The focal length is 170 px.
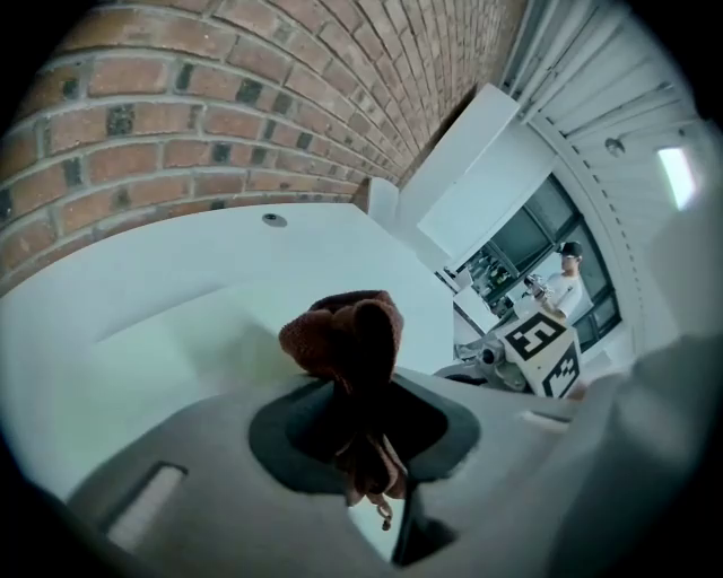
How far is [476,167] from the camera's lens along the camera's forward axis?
64.77 inches

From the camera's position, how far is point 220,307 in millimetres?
181

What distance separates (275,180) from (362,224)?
34.5 centimetres

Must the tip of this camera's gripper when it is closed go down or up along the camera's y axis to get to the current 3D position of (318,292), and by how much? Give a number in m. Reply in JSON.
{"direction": "up", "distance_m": 0.041}

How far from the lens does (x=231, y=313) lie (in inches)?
7.30

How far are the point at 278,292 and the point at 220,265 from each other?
0.327 ft

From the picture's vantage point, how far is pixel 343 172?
0.564 meters

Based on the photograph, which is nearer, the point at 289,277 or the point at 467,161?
the point at 289,277

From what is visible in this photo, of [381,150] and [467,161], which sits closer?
[381,150]

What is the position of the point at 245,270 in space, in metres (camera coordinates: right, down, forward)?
(-0.181, -0.024, 0.236)

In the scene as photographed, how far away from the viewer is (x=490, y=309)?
287.4 centimetres

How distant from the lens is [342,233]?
0.492 meters

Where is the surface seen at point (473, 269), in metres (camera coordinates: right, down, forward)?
(1.997, -0.299, 2.715)

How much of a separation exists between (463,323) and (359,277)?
2711mm

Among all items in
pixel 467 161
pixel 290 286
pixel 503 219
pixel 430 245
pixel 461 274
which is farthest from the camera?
pixel 503 219

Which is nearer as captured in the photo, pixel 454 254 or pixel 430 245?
pixel 430 245

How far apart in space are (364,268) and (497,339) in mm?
324

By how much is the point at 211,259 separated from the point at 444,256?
4.450 feet

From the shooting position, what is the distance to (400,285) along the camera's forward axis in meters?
0.477

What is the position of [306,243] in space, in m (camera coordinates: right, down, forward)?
(-0.123, -0.095, 0.364)

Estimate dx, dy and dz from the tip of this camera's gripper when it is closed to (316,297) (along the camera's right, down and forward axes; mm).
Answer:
(-84, -34, 173)

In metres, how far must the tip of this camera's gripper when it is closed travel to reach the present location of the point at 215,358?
0.173

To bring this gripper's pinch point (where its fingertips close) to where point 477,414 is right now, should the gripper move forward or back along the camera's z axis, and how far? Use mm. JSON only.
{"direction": "back", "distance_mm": 64}

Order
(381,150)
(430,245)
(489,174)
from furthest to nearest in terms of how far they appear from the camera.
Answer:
(489,174), (430,245), (381,150)

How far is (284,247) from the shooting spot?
0.315 metres

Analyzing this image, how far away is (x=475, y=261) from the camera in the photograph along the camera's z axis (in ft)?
8.639

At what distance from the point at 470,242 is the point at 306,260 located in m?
2.495
